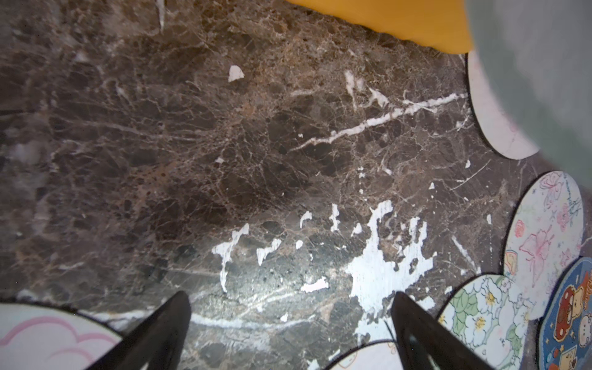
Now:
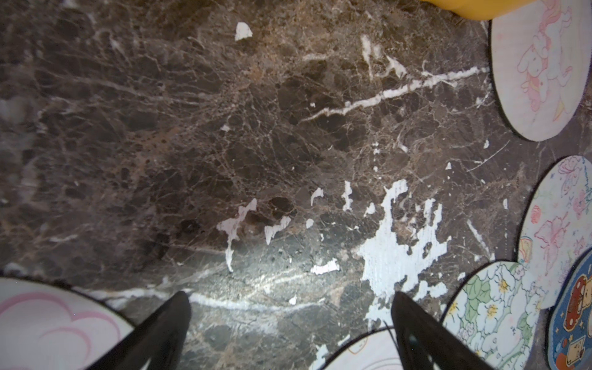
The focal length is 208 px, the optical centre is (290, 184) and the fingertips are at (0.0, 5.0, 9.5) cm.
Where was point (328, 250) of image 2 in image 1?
[317, 269]
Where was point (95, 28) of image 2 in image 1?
[103, 78]
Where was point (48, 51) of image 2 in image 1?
[61, 99]
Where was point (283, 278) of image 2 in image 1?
[275, 297]
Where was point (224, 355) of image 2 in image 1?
out of view
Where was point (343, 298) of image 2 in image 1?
[332, 314]
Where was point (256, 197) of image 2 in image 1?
[248, 222]
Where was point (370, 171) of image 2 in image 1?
[356, 194]
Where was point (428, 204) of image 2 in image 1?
[413, 222]
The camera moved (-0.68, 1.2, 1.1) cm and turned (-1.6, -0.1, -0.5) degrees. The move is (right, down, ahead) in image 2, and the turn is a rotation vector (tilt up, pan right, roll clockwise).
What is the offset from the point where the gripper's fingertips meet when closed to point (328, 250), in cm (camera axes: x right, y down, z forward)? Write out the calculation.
Same point in image 1: (317, 269)
Lens distortion: small, but non-square pixels can throw off triangulation
Depth: about 14.9 cm
Right of the camera: about 2.8 cm
Down from the camera: about 4.5 cm
Offset = (right, down, depth) - fingertips = (2.8, 4.5, 14.9) - (0.0, 5.0, 9.5) = (2.8, -0.5, 5.4) cm
Between the fingers? no
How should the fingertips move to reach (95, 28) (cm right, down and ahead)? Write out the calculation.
Same point in image 1: (103, 78)
Lens distortion: small
With the camera's turn undone = (103, 78) rotated by (1.6, 0.1, 0.5) degrees = (102, 69)
Shift in y = 69 - 28 = 41 px
Pixels from centre = 69 - 184 = -115 px
Depth = (focal length * move down - pixels from centre * move ahead) / shift = (208 * 1.2 - (-115) * 1.1) / 41 = (249.6 - (-126.5)) / 41 = 376.1 / 41 = 9.2 cm
Right of the camera: about -8.6 cm
Down from the camera: about -6.5 cm
Offset = (right, down, depth) - fingertips = (-8.6, -6.5, 9.2) - (0.0, 5.0, 9.5) = (-8.6, -11.5, -0.3) cm
Between the fingers? no
